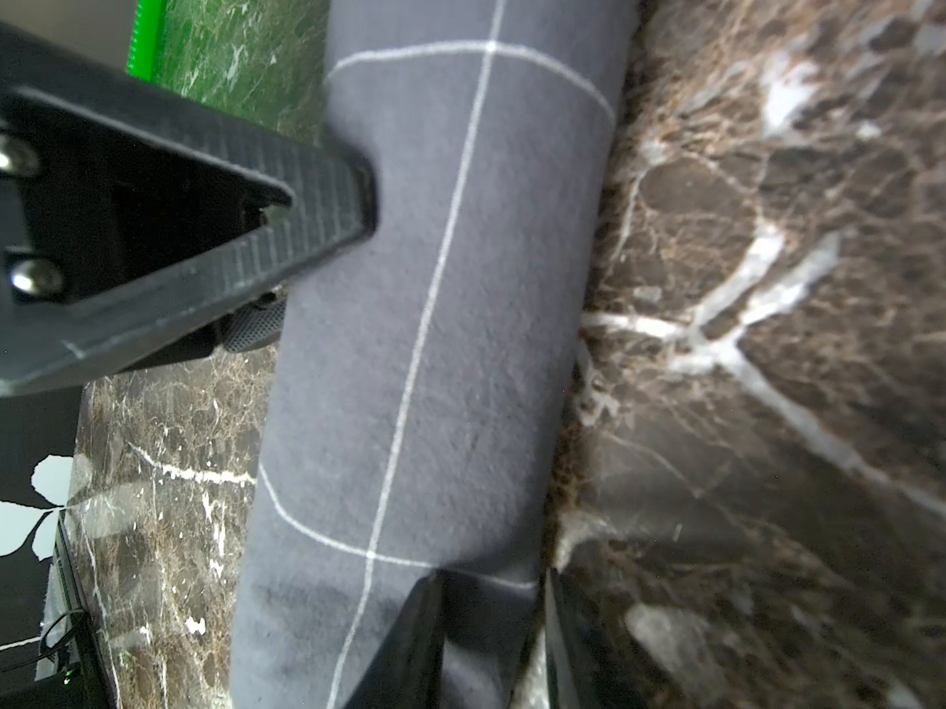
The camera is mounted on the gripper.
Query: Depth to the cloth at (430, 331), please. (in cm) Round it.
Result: 8
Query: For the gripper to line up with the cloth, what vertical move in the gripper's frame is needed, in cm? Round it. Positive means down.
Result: -6
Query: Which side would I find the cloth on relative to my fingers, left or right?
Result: left
